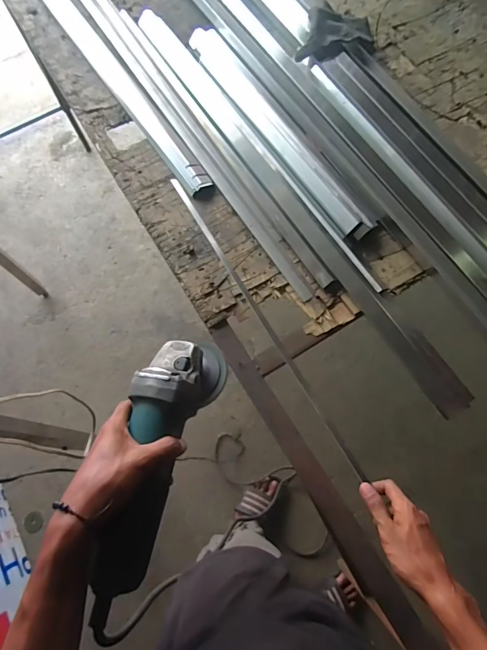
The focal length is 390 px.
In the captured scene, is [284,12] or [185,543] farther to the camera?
[185,543]

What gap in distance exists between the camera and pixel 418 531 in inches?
17.80

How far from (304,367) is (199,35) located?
102.0 cm

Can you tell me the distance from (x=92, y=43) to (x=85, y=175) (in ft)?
3.124

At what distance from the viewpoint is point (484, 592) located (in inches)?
43.96

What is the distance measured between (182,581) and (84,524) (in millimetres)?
303

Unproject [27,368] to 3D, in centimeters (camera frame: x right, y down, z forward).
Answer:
(-78.8, 16.0, 141.2)

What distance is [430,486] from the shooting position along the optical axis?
4.124ft

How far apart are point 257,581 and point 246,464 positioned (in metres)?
0.865

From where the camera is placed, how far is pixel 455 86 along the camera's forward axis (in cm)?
84.0

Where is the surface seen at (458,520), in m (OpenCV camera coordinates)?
(0.659, 0.602, 1.207)

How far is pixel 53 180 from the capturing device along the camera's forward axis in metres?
1.787

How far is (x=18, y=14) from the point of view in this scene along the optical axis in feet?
3.238

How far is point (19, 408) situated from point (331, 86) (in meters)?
1.511

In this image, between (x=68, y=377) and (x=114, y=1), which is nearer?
(x=114, y=1)

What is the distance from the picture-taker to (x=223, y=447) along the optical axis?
4.529 ft

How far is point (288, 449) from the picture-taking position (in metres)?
0.627

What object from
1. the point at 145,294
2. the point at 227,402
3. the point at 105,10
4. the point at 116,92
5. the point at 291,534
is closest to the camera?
the point at 116,92

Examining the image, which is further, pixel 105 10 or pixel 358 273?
pixel 105 10

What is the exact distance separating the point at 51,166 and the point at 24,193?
0.181 metres

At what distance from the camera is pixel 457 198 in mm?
729

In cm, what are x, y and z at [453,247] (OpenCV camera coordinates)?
(37.2, -13.7, 70.1)

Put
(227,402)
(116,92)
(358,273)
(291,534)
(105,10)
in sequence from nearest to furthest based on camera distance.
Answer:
1. (358,273)
2. (116,92)
3. (105,10)
4. (291,534)
5. (227,402)
